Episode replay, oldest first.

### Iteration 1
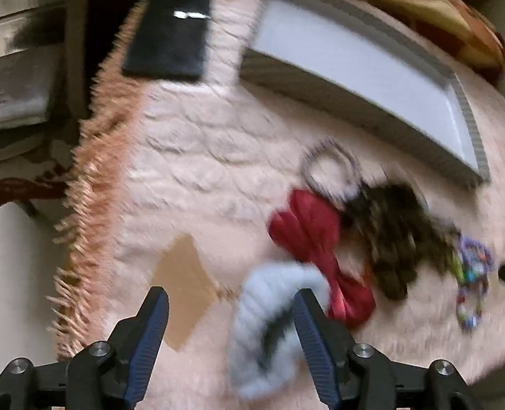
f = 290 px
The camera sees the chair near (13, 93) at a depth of 17.7 in.
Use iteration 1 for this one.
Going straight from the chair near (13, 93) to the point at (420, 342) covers 32.3 in.

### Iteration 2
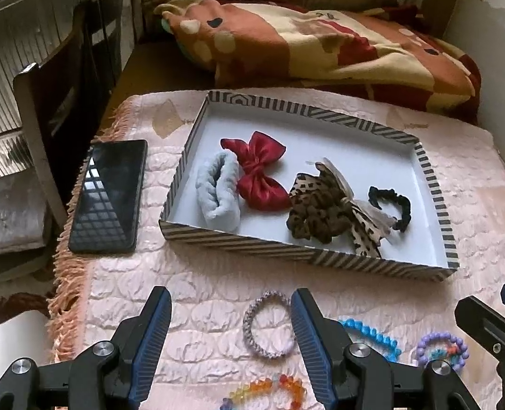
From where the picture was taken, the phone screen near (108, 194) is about 11.5 in away.
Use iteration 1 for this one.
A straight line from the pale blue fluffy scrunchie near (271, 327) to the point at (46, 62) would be 29.1 in long.
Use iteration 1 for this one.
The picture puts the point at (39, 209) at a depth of 33.5 in.

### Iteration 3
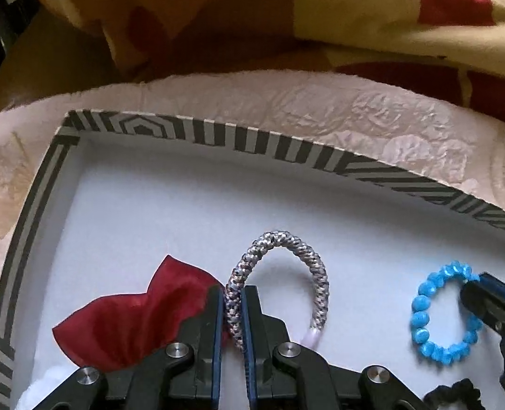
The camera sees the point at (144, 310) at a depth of 4.2 in.
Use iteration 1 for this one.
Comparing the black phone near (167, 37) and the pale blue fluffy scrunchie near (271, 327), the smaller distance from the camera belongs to the pale blue fluffy scrunchie.
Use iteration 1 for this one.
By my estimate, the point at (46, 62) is 19.7 in from the camera.

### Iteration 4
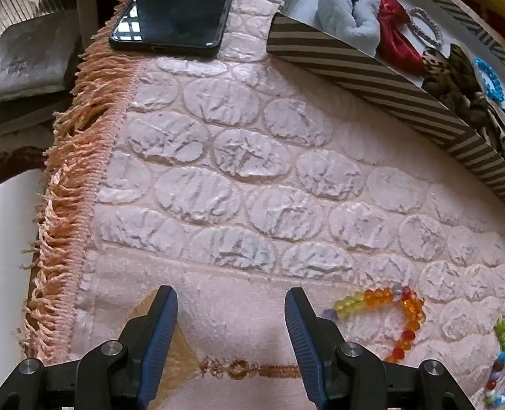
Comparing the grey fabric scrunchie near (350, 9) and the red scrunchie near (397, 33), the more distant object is the red scrunchie.
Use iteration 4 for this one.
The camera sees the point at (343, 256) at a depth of 5.9 in.
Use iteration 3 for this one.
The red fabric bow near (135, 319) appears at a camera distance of 4.1 in.
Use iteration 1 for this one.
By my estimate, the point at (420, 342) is 8.0 in from the camera.
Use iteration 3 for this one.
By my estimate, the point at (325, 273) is 5.2 in from the camera.
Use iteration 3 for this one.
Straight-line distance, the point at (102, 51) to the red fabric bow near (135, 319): 8.7 in.
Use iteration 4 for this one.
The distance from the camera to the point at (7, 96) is 16.2 in.
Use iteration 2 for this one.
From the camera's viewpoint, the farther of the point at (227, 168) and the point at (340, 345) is the point at (227, 168).
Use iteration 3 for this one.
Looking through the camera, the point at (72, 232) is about 5.3 in away.
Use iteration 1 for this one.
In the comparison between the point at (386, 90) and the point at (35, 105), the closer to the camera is the point at (386, 90).
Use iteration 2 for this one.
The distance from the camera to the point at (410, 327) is 9.9 in.
